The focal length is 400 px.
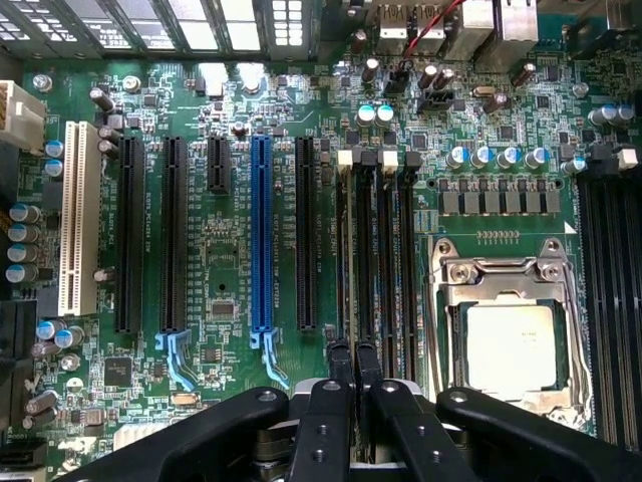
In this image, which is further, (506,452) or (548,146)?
(548,146)

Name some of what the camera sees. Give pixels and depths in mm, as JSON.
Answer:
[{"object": "ram", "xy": [350, 290], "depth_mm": 184}, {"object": "processor socket", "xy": [506, 335], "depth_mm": 184}, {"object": "motherboard", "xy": [231, 262], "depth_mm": 188}]

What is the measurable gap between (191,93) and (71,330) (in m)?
0.124

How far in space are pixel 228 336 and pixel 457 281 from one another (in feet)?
0.367

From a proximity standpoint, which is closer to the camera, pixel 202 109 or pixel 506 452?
pixel 506 452

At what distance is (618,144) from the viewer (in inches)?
8.04

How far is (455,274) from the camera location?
0.189 m

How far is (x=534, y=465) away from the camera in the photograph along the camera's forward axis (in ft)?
0.270

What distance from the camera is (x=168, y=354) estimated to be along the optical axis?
0.598 feet

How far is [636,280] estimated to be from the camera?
19.5 centimetres

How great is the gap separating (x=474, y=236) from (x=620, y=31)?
0.387 ft

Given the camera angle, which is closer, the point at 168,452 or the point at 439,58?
the point at 168,452

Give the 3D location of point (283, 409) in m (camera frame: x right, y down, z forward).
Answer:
(-0.010, 0.042, 0.101)

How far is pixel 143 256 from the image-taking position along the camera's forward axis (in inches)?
7.28

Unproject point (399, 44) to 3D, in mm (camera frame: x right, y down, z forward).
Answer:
(39, -98, 191)

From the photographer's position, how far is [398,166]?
0.194 meters

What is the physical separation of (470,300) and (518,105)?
10.4cm

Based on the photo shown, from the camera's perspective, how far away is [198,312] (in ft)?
0.607
